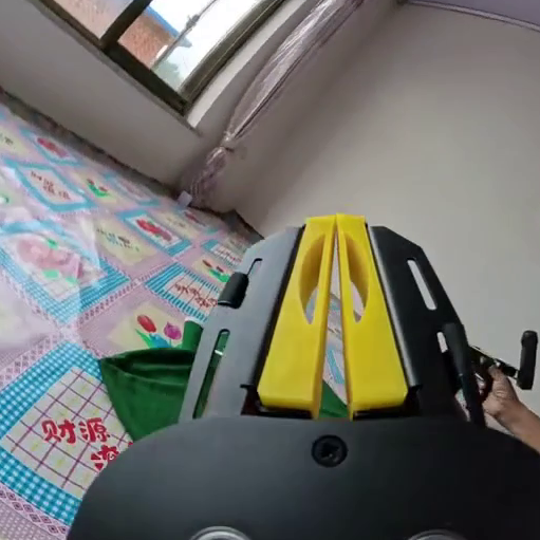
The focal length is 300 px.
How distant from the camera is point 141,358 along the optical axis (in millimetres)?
565

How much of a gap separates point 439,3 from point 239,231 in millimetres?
2750

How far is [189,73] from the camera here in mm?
1897

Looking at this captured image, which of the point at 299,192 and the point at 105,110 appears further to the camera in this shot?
the point at 299,192

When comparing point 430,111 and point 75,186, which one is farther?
point 430,111

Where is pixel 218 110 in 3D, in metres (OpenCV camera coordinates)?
(-0.398, -1.066, 1.872)

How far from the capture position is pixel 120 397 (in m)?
0.446

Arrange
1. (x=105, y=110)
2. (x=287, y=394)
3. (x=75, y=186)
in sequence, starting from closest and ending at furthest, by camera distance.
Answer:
(x=287, y=394) → (x=75, y=186) → (x=105, y=110)

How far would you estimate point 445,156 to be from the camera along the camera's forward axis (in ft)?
5.165

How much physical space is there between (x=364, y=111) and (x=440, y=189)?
87.0cm

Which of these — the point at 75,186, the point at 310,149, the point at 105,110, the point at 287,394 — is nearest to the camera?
the point at 287,394

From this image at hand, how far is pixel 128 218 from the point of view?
113.8cm

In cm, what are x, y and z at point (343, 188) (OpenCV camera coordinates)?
(50.0, -56.0, 195.9)

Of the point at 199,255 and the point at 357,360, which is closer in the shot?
the point at 357,360

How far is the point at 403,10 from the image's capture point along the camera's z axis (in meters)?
1.875

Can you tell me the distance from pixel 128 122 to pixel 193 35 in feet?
2.733

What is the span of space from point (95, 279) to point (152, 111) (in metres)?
1.399

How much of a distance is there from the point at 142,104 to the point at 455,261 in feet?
6.902

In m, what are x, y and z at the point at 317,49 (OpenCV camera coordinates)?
(0.265, -1.541, 1.716)

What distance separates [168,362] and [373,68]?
97.25 inches

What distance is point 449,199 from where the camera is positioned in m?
1.541

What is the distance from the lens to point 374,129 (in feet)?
6.168

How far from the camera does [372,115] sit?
1.901 m
